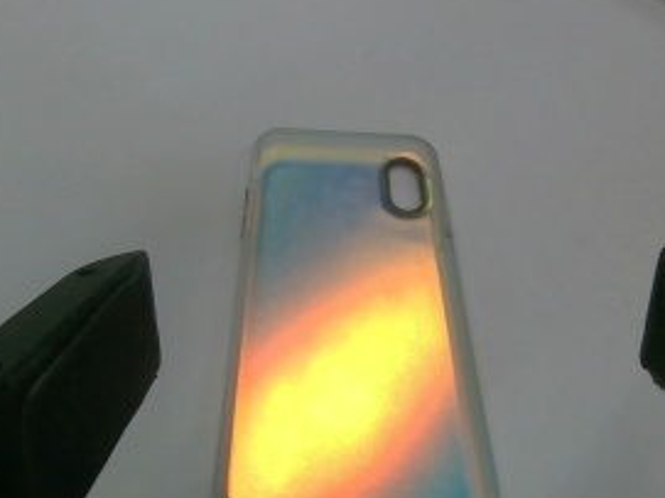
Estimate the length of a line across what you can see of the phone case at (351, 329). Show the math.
Real span ~ 7.7 cm
Endpoints: (236, 329), (467, 329)
Span in the image = 467 - 236 = 231 px
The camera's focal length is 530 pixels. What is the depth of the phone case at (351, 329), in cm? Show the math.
Distance from the camera = focal length * real span / span in the image = 530 * 7.7 / 231 = 17.7 cm
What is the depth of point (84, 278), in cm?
8.0
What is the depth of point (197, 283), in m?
0.179
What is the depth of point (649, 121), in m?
0.268
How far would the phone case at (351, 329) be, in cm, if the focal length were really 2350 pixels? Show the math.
Distance from the camera = focal length * real span / span in the image = 2350 * 7.7 / 231 = 78.3 cm
